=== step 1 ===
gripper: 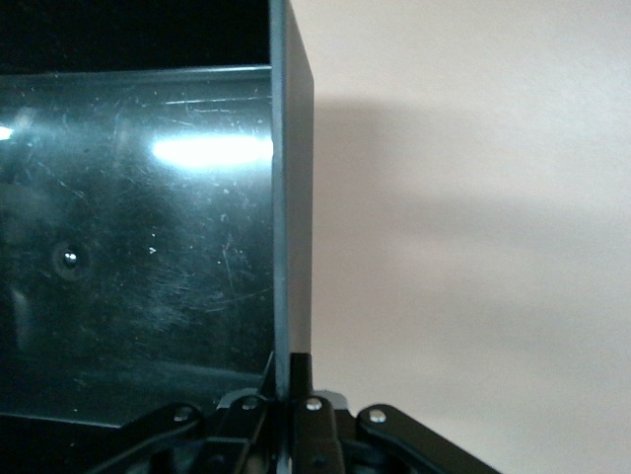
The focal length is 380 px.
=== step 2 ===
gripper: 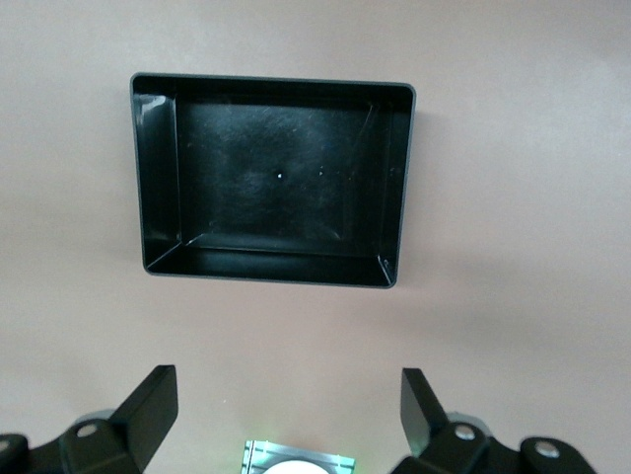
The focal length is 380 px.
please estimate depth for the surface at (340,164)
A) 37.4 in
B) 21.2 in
B) 21.2 in
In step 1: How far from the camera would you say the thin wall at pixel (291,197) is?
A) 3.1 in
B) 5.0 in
B) 5.0 in
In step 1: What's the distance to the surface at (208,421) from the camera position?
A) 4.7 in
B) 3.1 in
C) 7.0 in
A) 4.7 in
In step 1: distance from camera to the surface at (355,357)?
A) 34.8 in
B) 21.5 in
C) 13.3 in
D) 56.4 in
C) 13.3 in
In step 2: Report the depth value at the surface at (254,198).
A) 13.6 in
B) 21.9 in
B) 21.9 in
